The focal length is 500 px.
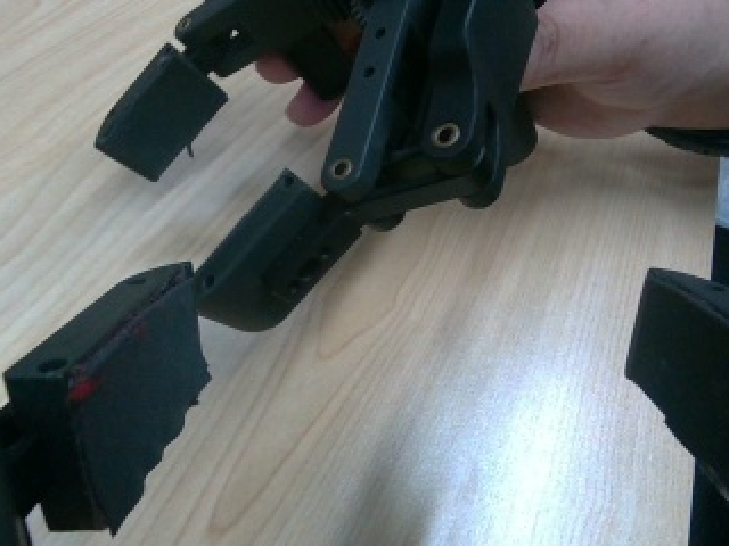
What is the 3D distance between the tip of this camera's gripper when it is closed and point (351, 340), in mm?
61

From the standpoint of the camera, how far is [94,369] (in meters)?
0.064

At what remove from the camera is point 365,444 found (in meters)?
0.151

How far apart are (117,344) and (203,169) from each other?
5.82 inches

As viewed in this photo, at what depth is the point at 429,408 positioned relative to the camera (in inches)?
6.33

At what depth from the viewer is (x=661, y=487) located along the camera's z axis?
15.8 cm

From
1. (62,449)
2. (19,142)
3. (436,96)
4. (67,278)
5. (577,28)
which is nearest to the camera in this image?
(62,449)

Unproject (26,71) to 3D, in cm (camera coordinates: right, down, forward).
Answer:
(-15.0, -9.0, 21.9)

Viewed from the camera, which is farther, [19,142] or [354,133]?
[19,142]

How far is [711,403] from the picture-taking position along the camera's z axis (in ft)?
0.244

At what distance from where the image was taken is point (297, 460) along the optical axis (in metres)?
0.146

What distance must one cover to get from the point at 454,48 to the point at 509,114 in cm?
1.9

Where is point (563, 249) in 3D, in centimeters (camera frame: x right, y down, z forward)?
(8.5, -1.0, 21.0)

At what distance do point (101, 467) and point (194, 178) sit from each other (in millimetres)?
153

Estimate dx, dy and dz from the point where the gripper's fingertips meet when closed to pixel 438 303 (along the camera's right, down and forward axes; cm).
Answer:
(1.7, 0.4, 7.1)

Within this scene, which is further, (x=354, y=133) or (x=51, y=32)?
(x=51, y=32)

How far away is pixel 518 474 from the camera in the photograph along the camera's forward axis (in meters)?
0.153

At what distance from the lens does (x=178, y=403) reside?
0.085 meters

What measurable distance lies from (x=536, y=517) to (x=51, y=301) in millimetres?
167

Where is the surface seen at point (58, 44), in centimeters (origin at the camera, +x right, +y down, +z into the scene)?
(-14.4, -10.8, 23.3)

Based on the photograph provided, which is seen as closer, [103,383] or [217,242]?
[103,383]

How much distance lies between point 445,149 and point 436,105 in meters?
0.011

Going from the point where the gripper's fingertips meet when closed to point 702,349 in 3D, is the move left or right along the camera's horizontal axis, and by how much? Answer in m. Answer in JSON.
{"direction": "right", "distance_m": 0.042}

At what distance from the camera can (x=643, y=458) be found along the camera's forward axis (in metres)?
0.162

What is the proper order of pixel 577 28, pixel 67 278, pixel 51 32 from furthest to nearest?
pixel 51 32 → pixel 67 278 → pixel 577 28

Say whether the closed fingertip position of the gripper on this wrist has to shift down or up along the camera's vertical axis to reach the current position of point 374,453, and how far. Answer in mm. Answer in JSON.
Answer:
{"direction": "down", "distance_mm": 47}
